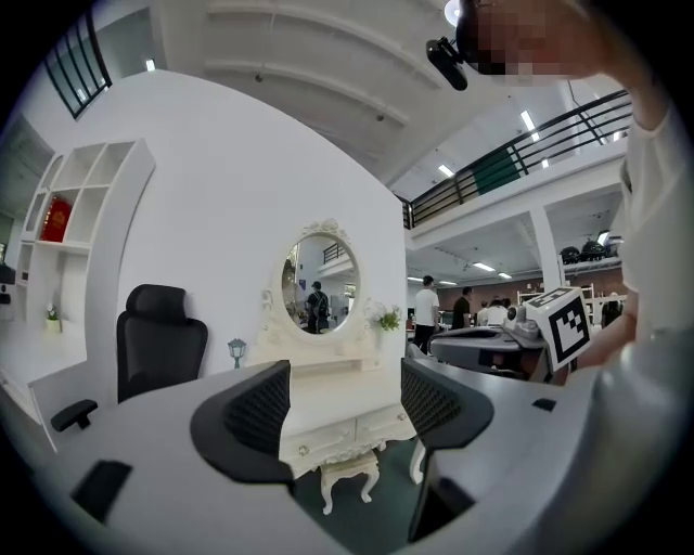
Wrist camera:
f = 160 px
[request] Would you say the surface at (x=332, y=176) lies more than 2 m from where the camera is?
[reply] no
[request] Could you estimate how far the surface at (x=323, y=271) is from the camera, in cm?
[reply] Its depth is about 99.1 cm.
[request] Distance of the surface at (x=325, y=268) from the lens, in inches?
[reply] The surface at (x=325, y=268) sits about 39.4 in away.
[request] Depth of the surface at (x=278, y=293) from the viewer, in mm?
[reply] Depth: 771 mm.
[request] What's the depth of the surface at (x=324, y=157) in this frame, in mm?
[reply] It's about 1079 mm away.
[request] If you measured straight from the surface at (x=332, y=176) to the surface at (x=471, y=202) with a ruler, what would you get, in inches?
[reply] approx 110.2 in
